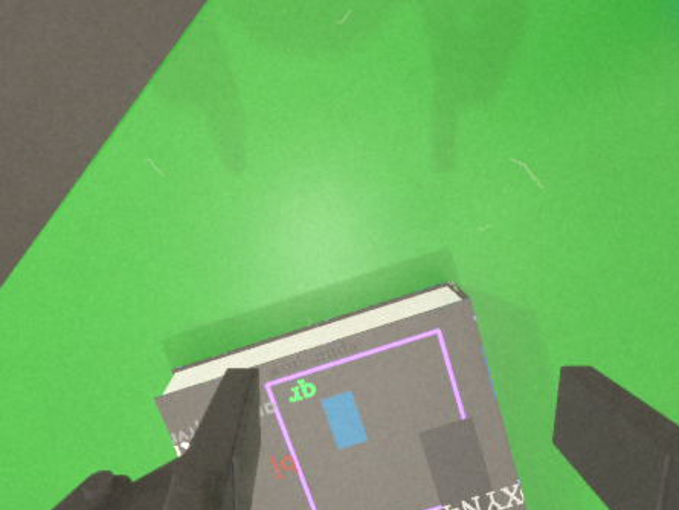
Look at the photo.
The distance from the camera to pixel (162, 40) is 1005 mm.
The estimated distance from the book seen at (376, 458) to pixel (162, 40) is 1117 mm.
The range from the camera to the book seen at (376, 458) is 210 mm.
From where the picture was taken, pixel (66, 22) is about 975 mm away.
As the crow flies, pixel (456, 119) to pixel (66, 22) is 1179 mm.
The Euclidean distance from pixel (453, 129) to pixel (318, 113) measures 65 mm.
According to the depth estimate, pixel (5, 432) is 219 mm from the camera.
